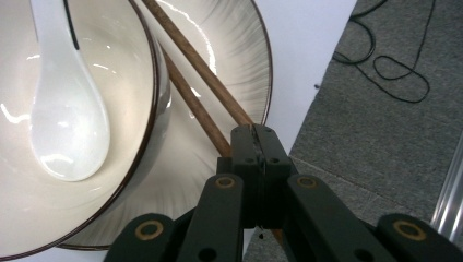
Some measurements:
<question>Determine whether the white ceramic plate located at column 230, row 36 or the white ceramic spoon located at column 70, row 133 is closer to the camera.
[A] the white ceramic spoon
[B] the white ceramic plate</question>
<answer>[A] the white ceramic spoon</answer>
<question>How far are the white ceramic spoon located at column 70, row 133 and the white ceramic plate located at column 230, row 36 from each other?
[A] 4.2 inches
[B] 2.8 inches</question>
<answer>[A] 4.2 inches</answer>
